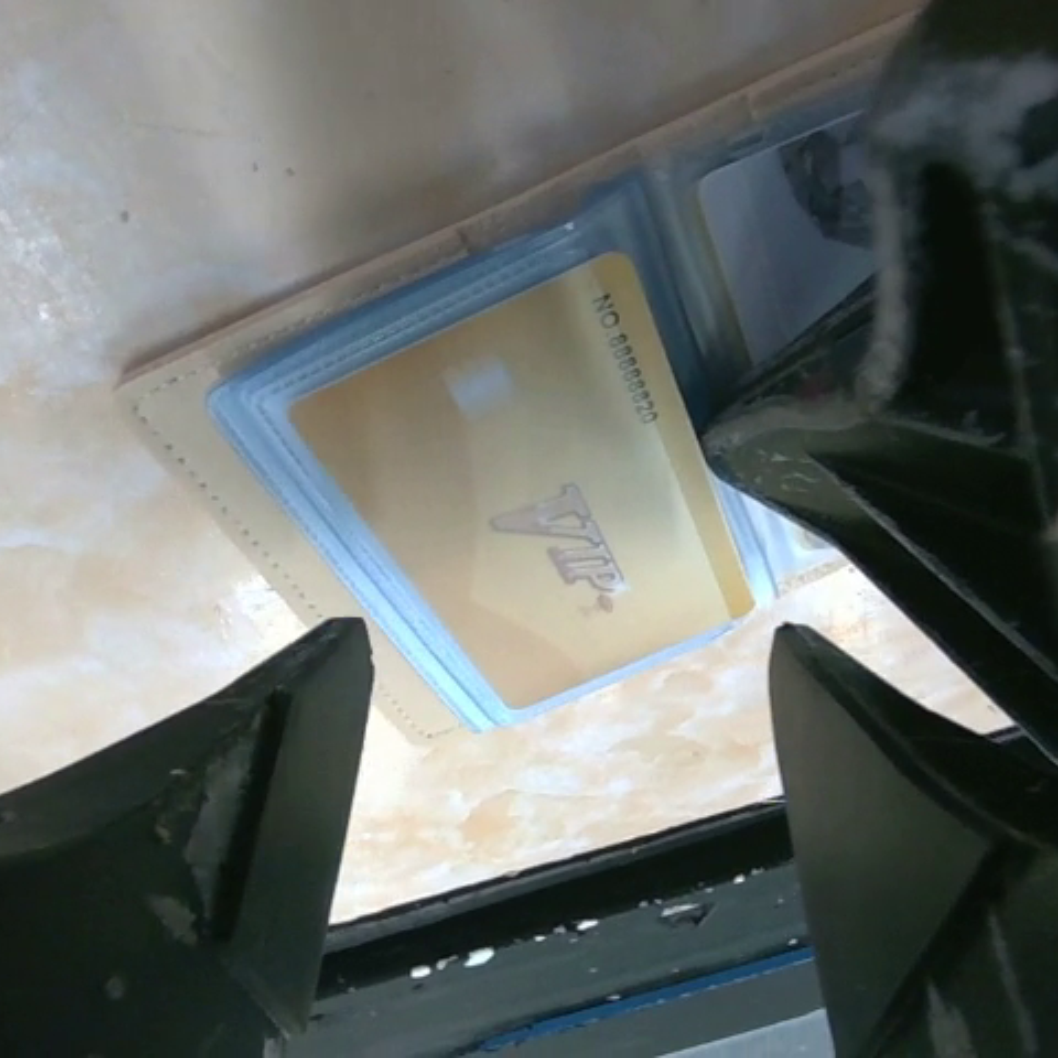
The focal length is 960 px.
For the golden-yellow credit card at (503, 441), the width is 6 centimeters.
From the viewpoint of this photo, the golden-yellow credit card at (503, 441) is 16 centimeters away.
